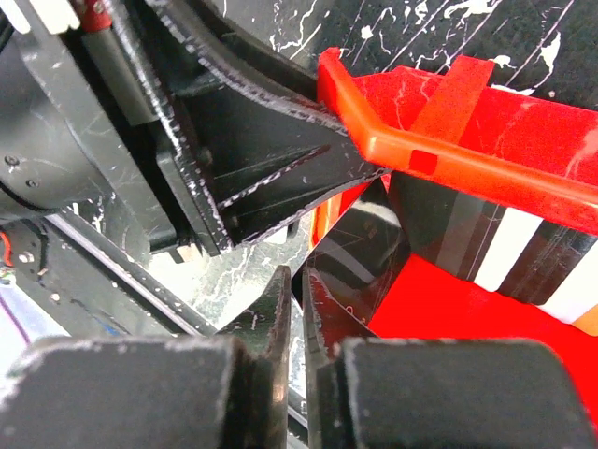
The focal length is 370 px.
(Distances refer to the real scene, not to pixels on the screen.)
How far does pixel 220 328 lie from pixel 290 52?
192 mm

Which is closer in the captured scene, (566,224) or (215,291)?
(566,224)

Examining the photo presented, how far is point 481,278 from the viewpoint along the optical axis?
0.625 feet

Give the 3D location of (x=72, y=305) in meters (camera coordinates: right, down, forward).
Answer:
(-0.264, 0.088, 0.415)

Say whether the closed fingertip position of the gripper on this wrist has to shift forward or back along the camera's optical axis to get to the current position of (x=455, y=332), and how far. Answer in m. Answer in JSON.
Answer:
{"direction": "forward", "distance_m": 0.022}

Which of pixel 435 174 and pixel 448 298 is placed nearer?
pixel 435 174

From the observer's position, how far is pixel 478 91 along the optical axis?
122 mm

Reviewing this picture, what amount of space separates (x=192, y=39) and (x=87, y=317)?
0.413 meters

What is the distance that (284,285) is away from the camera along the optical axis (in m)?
0.121

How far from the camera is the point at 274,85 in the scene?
118 mm

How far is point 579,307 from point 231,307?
0.239 metres

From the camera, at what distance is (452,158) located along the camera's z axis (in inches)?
3.70

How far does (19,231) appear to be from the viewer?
1.353ft

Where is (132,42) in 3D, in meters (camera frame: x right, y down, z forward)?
(-0.039, -0.043, 0.083)

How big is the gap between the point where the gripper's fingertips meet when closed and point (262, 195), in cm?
3.6

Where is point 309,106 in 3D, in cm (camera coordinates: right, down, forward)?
(0.2, -4.1, 12.4)

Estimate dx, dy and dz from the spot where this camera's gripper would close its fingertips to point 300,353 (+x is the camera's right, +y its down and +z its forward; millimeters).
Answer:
(0, 79, 140)

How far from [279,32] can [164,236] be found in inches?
6.29

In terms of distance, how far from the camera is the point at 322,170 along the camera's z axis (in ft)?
0.480

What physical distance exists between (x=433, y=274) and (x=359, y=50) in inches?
5.18

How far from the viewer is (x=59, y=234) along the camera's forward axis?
392 mm

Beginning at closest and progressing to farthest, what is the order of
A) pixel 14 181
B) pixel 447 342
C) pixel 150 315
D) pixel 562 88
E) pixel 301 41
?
1. pixel 447 342
2. pixel 14 181
3. pixel 562 88
4. pixel 301 41
5. pixel 150 315

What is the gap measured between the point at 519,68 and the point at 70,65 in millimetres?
188

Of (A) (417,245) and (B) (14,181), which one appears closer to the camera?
(B) (14,181)

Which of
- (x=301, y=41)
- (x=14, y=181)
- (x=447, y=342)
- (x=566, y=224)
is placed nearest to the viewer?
(x=447, y=342)

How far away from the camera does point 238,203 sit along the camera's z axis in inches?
5.59

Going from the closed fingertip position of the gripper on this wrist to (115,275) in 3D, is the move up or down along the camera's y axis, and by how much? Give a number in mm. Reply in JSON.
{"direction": "down", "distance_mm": 29}
